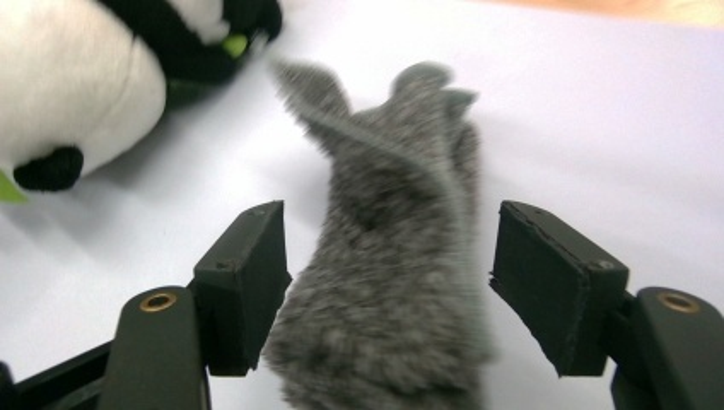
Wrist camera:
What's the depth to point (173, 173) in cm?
Roughly 25.3 centimeters
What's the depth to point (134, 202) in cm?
Roughly 24.7 centimeters
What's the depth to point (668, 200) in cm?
Roughly 16.5 centimeters
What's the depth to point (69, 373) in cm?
Roughly 6.1 centimeters
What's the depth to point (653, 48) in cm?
Roughly 21.0 centimeters
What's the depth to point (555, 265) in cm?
Roughly 7.6 centimeters
